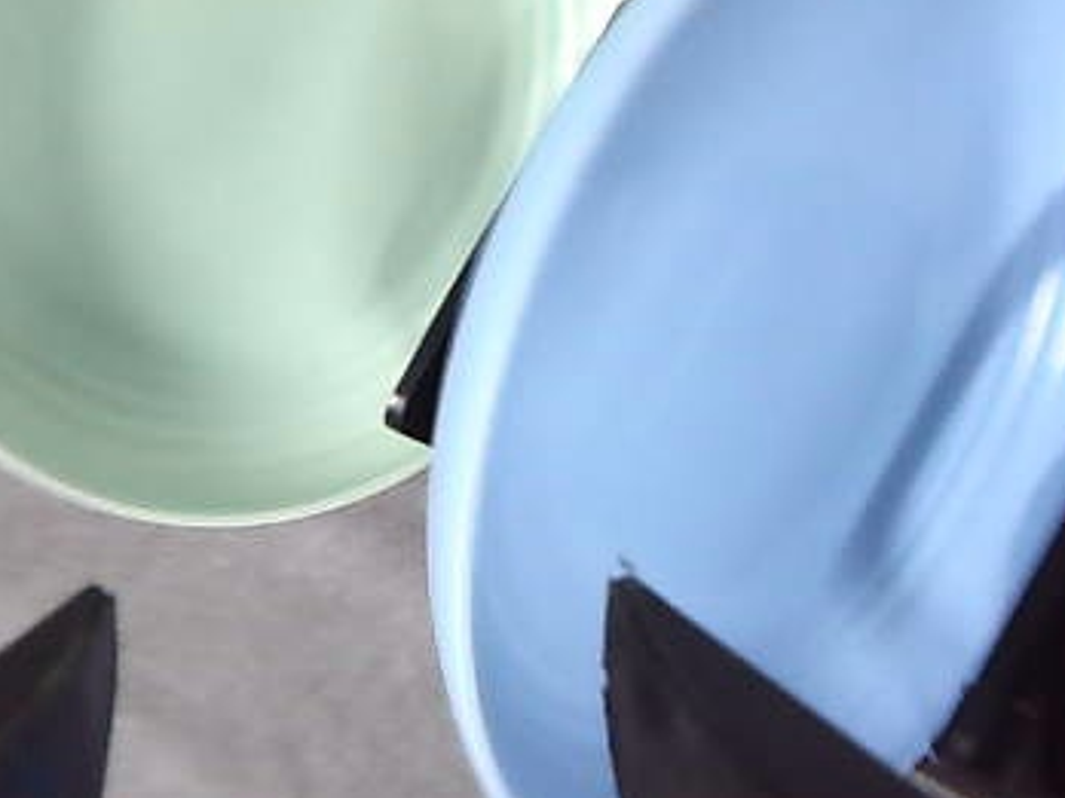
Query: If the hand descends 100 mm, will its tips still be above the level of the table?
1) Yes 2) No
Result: 1
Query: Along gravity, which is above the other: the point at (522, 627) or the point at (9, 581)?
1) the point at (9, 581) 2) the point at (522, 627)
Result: 2
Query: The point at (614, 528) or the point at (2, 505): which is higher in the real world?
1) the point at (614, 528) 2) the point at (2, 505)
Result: 1
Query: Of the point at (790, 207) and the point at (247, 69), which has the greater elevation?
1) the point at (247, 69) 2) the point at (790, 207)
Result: 2
